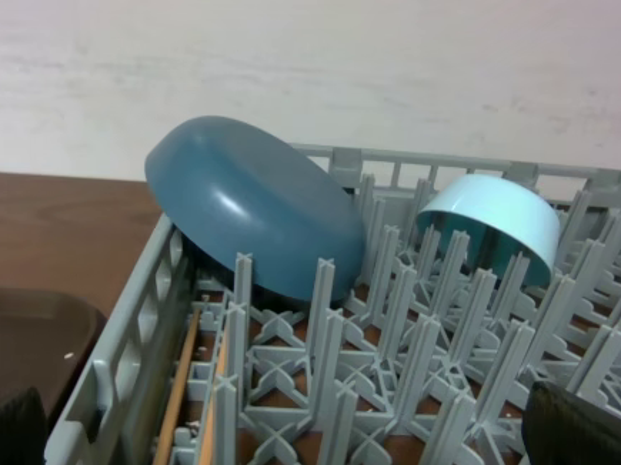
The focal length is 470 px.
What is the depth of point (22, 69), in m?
0.54
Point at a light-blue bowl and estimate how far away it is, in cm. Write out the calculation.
Position in the image: (484, 206)
Edge pixels: (431, 201), (555, 247)
Apparent size = √((555 - 431)² + (247 - 201)²) = 132 px
Physical size ≈ 9.8 cm
Distance from the camera = focal length · physical size / apparent size = 470 · 9.8 / 132 = 34.9 cm
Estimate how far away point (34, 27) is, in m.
0.52
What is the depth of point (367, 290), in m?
0.42
